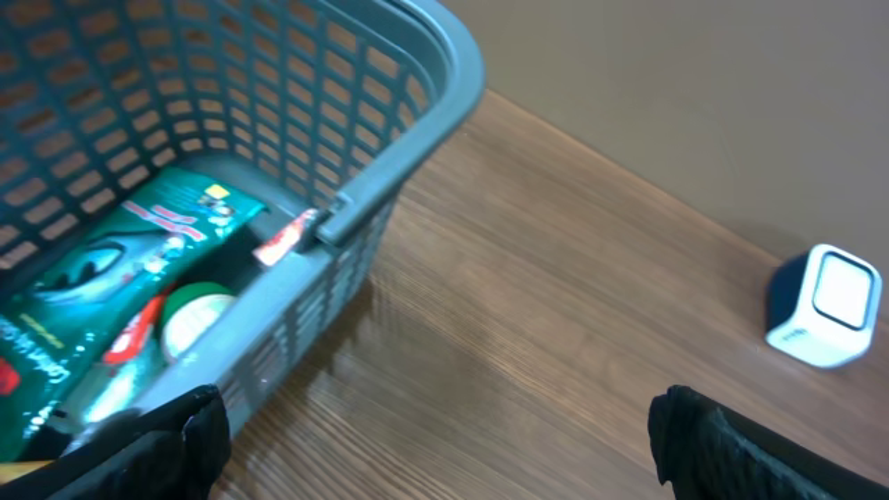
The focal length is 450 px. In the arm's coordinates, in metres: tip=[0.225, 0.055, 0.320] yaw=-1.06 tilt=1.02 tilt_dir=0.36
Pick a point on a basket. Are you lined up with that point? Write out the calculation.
Basket: at (320, 88)
Spot straight below the gripper: (351, 492)
Offset right in the picture ≈ -0.064 m
Offset up in the picture ≈ 0.263 m
Picture right, in the arm's axes = (cos(yaw), sin(yaw)) = (cos(-1.06), sin(-1.06)) = (0.489, -0.872)
Picture up, in the arm's axes = (-sin(yaw), cos(yaw)) = (0.872, 0.489)
Move = offset right * picture right + offset up * picture up = -0.064 * (0.489, -0.872) + 0.263 * (0.872, 0.489) = (0.198, 0.184) m
Target = tip + move = (0.225, 0.055) + (0.198, 0.184) = (0.423, 0.239) m
Length of the move = sqrt(0.198^2 + 0.184^2) = 0.270 m
Lined up (within 0.02 m)? 0.270 >= 0.02, so no
